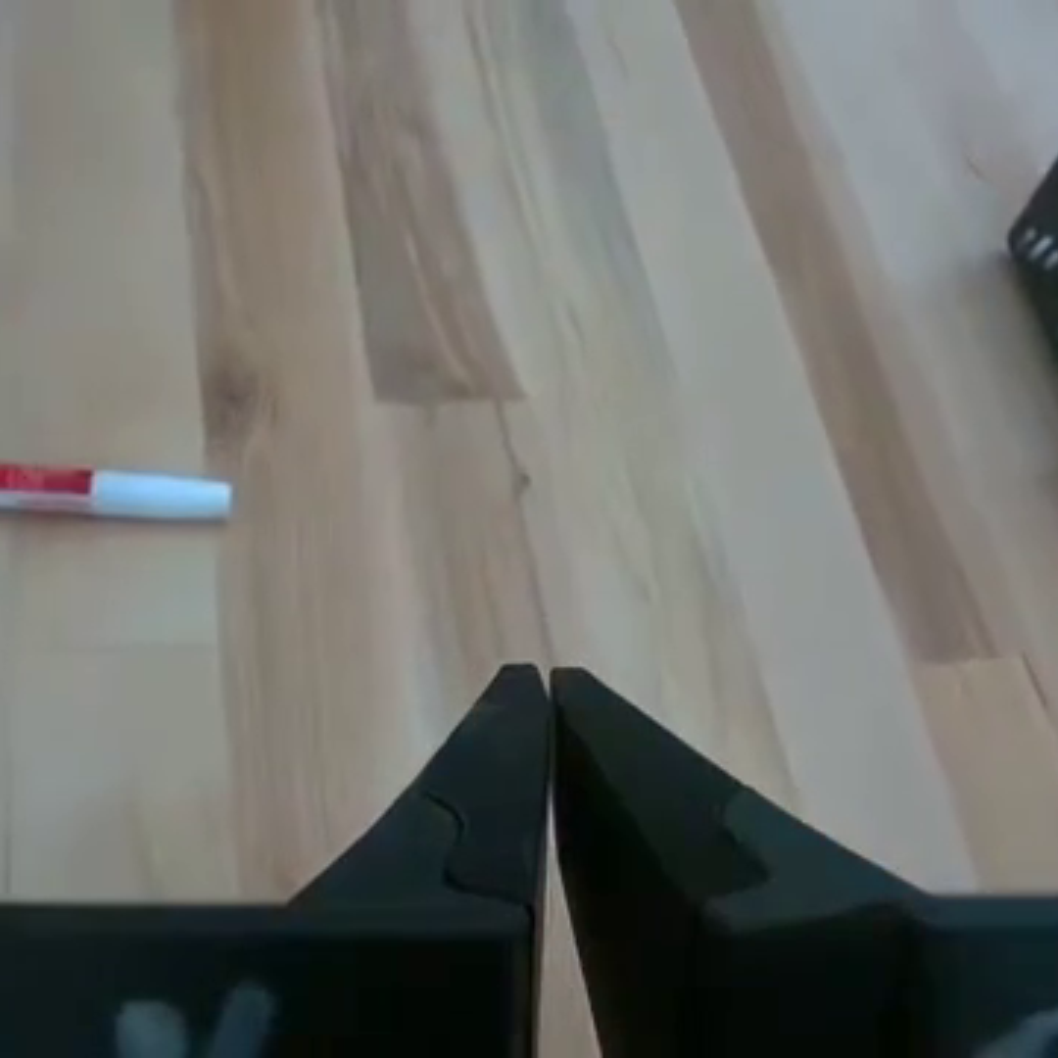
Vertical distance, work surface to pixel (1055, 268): 18mm
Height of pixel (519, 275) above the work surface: 0mm
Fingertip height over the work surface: 108mm
